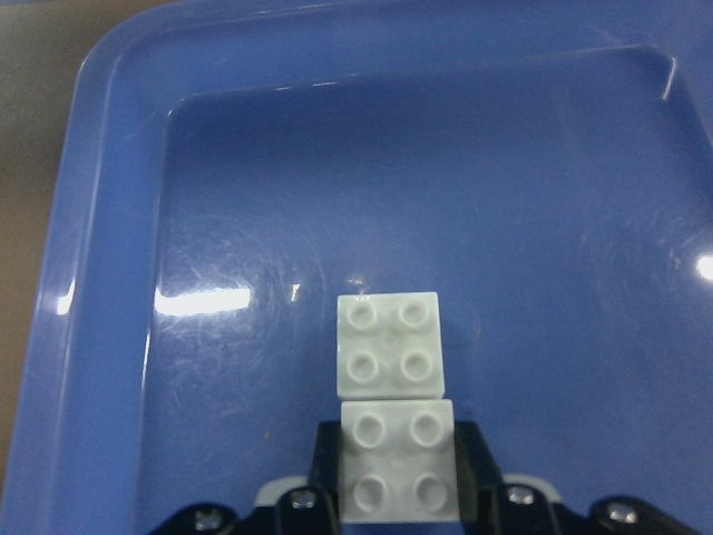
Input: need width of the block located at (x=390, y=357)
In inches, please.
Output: Approx. 1.2 in.
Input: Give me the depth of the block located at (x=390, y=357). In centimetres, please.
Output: Approx. 15.5 cm.
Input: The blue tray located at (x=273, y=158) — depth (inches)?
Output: Approx. 8.4 in.
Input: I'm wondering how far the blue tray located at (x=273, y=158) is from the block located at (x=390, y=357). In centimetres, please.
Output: Approx. 10.3 cm.
